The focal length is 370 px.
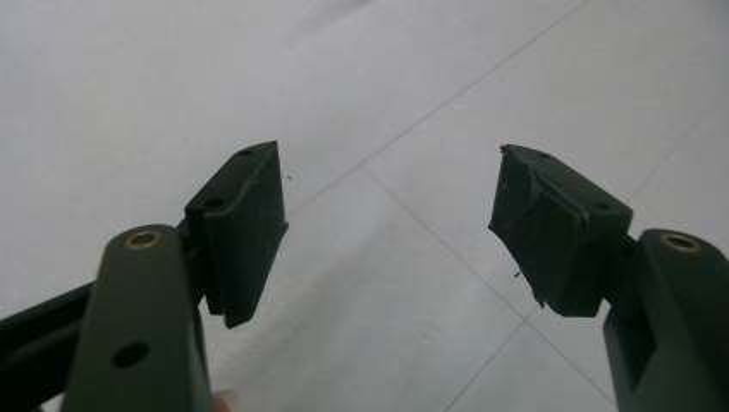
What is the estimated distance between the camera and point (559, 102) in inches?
7.53

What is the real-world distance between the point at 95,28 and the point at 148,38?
0.108 feet

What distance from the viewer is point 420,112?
185 millimetres

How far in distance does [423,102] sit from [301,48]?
76 millimetres

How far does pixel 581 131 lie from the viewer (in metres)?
0.18

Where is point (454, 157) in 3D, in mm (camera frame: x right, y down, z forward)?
(43, -22, 172)

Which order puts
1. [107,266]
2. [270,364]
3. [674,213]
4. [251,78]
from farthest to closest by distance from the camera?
[251,78], [674,213], [270,364], [107,266]

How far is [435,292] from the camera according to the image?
0.463 ft

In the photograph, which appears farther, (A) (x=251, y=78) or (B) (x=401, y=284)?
(A) (x=251, y=78)

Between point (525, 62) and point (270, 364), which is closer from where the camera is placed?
point (270, 364)

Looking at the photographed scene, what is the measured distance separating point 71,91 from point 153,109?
0.148ft

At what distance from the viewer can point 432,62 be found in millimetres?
203

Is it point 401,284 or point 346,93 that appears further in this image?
point 346,93

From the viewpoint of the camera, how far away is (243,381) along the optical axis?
0.406 feet

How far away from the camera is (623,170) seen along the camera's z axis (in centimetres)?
17.2

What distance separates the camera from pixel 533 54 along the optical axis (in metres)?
0.21

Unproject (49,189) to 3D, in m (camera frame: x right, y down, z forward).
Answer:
(-0.134, -0.007, 0.157)

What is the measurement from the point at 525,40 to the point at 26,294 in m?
0.26

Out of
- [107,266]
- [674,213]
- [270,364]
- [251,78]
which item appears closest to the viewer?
[107,266]

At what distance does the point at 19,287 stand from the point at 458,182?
0.18m

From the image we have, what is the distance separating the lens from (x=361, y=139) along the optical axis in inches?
6.93

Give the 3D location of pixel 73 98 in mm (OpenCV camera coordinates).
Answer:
(-144, -53, 183)
